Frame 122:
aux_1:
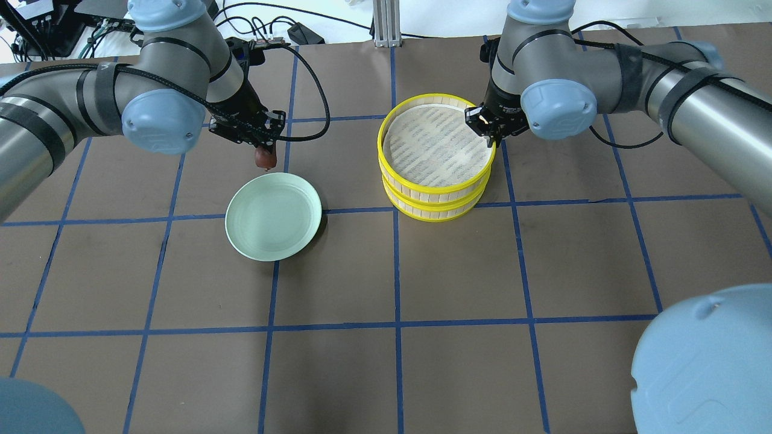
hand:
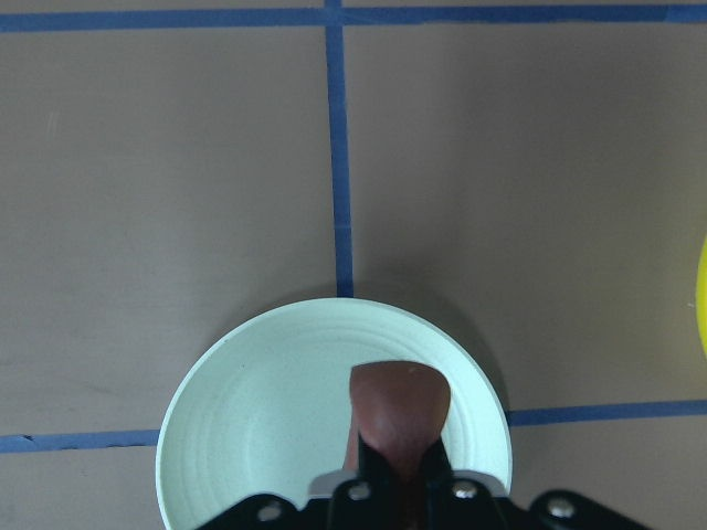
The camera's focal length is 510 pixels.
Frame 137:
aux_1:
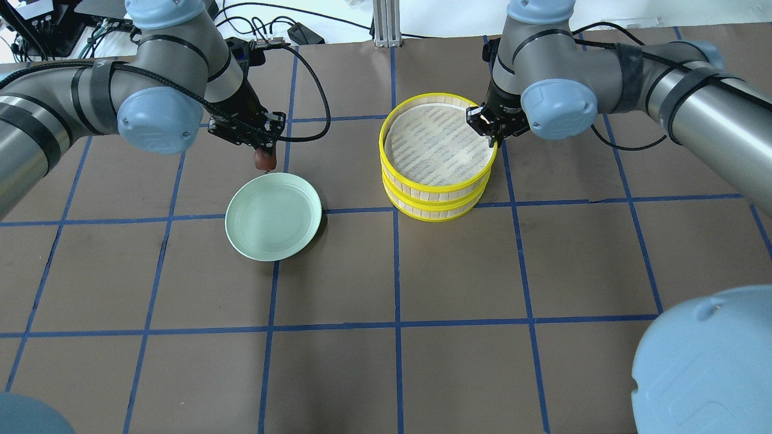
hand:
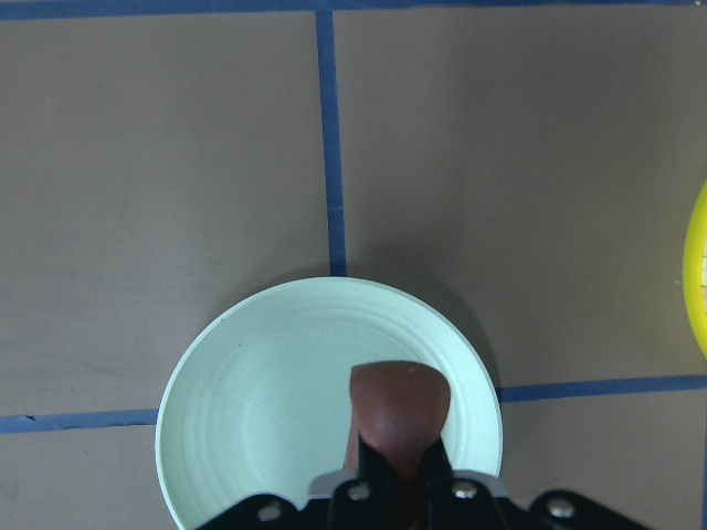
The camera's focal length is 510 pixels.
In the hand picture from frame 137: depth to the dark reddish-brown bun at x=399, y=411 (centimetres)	13.8
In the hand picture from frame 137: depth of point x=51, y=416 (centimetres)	31.0
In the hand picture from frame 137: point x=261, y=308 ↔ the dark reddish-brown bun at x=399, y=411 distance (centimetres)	16.8
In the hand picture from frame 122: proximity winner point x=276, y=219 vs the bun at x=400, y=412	bun at x=400, y=412
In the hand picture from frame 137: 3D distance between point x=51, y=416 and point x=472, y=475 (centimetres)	28.8
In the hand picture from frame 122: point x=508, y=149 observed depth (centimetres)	29.9
